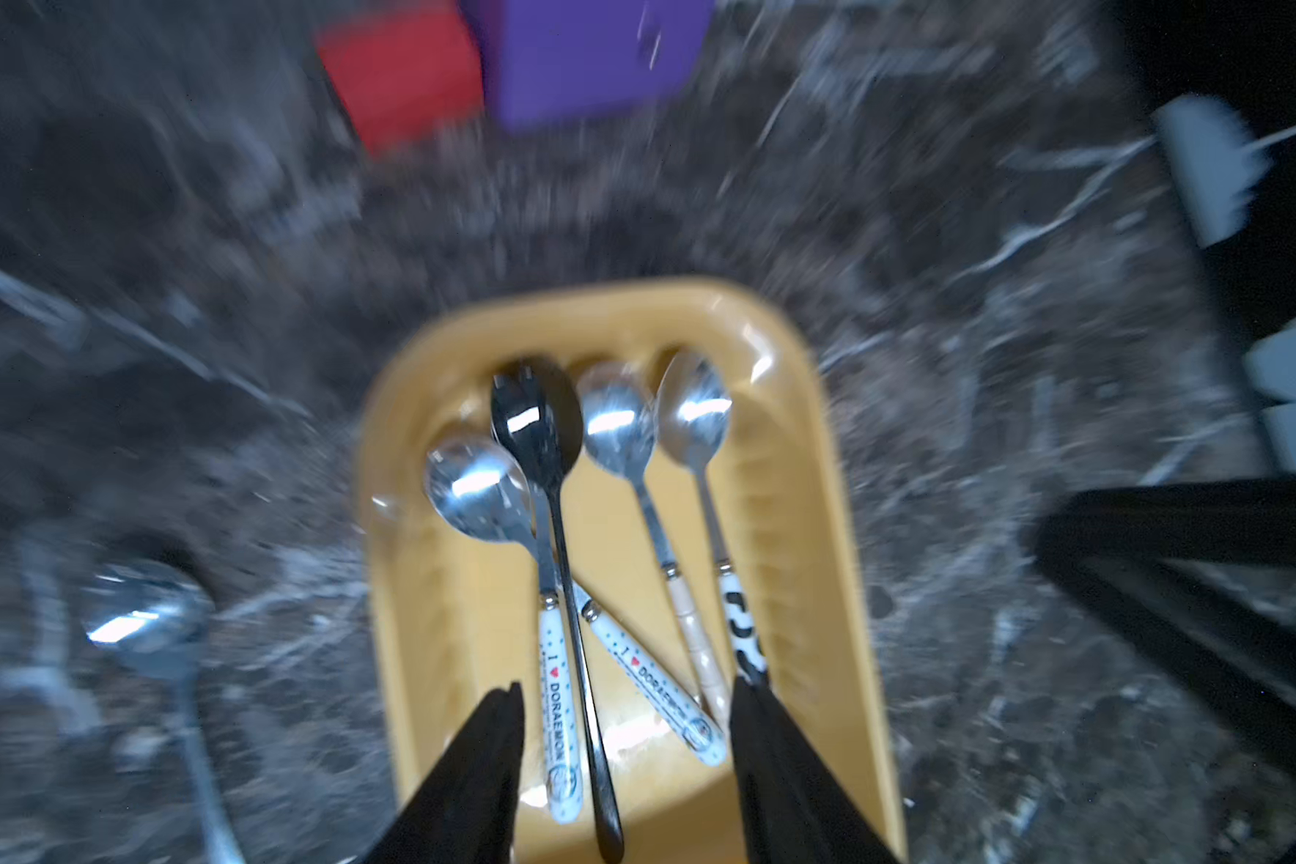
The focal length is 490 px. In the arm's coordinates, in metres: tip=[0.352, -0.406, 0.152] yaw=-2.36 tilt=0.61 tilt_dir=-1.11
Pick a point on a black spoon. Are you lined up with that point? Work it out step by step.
Black spoon: pixel (565, 587)
Where the gripper would land if lowered straight down: (557, 581)
Gap right in the image ≈ 0.004 m
Gap up in the image ≈ -0.003 m
Image right, in the arm's axes = (cos(yaw), sin(yaw)) = (cos(-2.36), sin(-2.36)) = (-0.710, -0.704)
Image up, in the arm's axes = (-sin(yaw), cos(yaw)) = (0.704, -0.710)
Move = gap right × image right + gap up × image up = 0.004 × (-0.710, -0.704) + (-0.003) × (0.704, -0.710) = (-0.005, -0.001) m
Target = tip + move = (0.352, -0.406) + (-0.005, -0.001) = (0.347, -0.407) m
Distance to move = √((-0.005)² + (-0.001)²) = 0.005 m
Lined up (within 0.02 m)? 0.005 < 0.02, so yes
